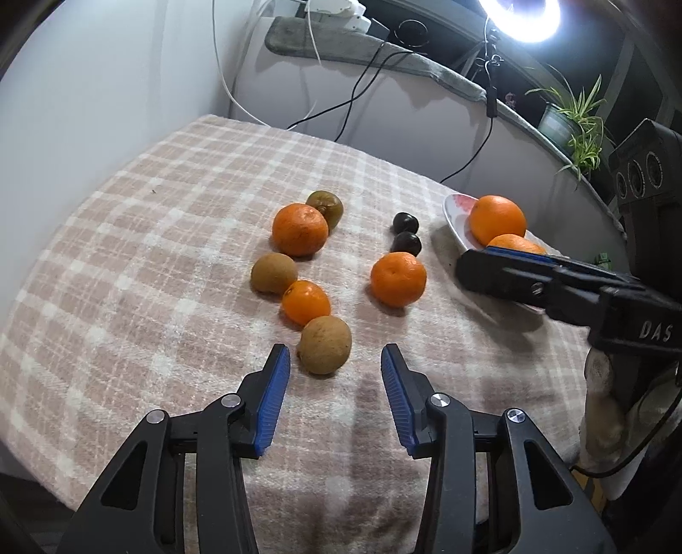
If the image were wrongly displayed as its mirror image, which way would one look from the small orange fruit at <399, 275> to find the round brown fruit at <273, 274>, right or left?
right

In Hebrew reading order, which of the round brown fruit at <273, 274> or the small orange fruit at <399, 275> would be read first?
the small orange fruit

